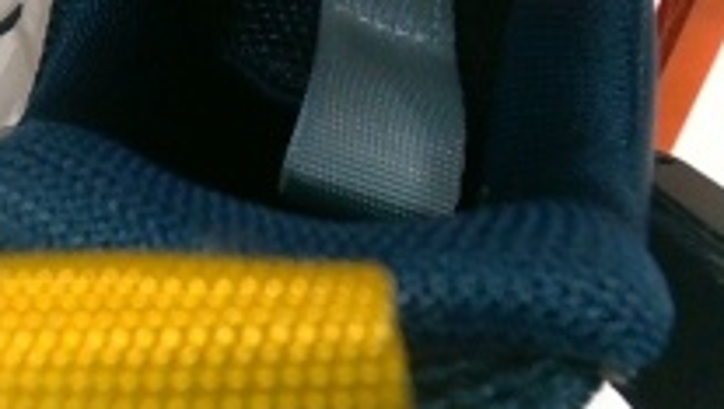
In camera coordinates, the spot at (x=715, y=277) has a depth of 8.4 cm.
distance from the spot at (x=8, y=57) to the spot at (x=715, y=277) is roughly 14.8 cm
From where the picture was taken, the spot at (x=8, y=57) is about 16.5 cm away.
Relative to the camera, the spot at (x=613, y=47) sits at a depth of 7.8 cm.
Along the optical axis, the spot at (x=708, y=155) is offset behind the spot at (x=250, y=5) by 10.7 cm.
